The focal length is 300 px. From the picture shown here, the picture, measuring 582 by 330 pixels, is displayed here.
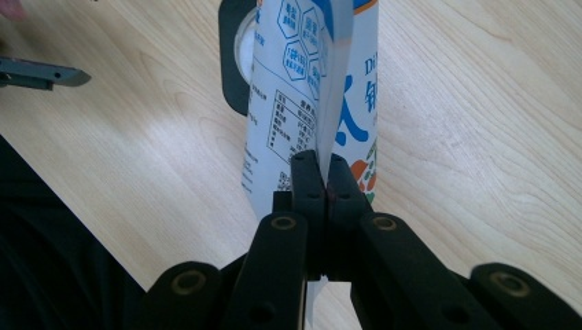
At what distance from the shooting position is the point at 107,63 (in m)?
0.252

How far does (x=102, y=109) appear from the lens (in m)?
0.253

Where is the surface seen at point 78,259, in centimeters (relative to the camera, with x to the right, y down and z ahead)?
(-20.7, 9.2, 28.9)

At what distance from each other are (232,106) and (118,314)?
26.2 centimetres

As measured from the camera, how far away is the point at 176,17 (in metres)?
0.247

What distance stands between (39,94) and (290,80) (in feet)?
0.838

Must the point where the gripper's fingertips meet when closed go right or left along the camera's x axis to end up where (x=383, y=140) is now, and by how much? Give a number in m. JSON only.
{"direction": "right", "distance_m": 0.067}

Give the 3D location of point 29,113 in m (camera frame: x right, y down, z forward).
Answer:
(-0.226, -0.044, 0.257)

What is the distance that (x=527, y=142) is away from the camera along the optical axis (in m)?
0.238

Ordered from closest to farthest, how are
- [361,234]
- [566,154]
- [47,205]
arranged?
1. [361,234]
2. [566,154]
3. [47,205]

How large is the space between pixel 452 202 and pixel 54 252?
0.366 metres

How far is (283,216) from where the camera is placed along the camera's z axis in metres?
0.076

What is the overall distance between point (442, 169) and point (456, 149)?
0.78 inches

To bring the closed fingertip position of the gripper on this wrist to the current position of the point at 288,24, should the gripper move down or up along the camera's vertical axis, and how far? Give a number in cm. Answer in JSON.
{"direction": "up", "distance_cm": 6.0}

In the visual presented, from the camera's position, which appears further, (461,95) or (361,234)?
(461,95)

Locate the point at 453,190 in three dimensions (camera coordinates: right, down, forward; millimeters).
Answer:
(133, 21, 242)

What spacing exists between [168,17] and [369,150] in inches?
8.30

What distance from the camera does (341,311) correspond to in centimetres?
24.9

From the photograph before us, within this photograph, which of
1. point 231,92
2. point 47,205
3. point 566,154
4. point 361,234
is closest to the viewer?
point 361,234

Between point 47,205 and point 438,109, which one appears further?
point 47,205

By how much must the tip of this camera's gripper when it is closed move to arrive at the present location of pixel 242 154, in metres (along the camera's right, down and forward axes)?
(-0.049, -0.015, 0.136)

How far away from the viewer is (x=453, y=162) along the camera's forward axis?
241mm

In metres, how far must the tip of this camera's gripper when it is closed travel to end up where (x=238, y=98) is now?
0.078

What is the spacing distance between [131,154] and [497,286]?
0.872 feet

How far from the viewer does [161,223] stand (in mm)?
254

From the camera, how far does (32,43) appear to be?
0.254 m
